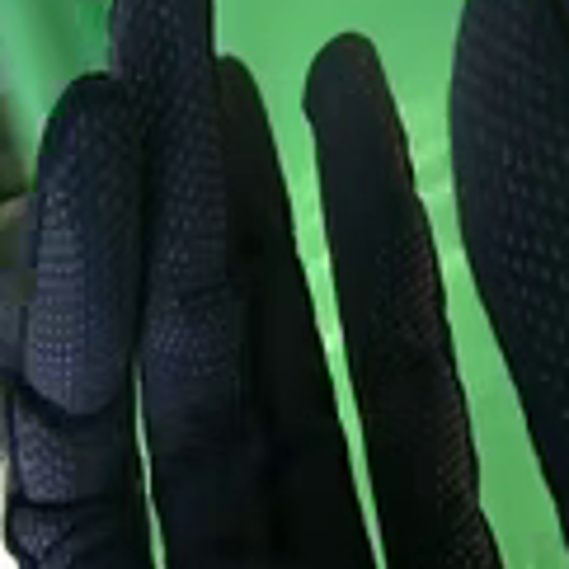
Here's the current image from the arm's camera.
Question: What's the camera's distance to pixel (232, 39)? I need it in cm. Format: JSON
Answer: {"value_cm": 117.1}

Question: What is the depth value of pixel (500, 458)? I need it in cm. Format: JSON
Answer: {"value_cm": 120.3}

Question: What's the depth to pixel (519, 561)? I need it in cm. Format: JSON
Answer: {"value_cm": 122.3}

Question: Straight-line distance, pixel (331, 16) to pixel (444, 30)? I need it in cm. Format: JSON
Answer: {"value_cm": 23.5}

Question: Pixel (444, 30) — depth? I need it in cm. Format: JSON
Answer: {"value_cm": 108.2}

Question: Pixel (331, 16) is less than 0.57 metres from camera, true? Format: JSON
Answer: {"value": false}

